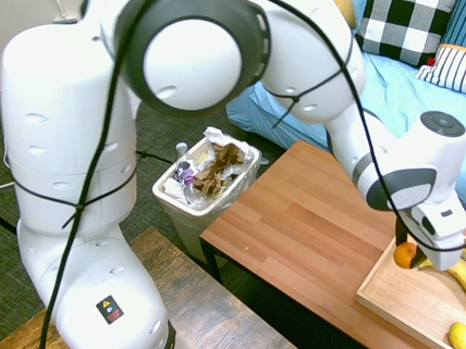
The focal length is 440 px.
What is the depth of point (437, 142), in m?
0.631
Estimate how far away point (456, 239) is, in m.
0.721
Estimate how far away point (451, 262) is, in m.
0.747
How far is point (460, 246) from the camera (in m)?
0.728
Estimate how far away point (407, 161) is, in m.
0.634
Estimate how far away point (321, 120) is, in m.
0.488
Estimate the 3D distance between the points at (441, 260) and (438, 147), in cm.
21.4
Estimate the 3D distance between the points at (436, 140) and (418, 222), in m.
0.205
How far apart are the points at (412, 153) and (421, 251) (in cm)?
25.8
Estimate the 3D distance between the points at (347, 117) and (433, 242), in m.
0.358
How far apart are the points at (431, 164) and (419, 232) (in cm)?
18.3
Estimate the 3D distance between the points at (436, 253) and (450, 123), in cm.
23.6
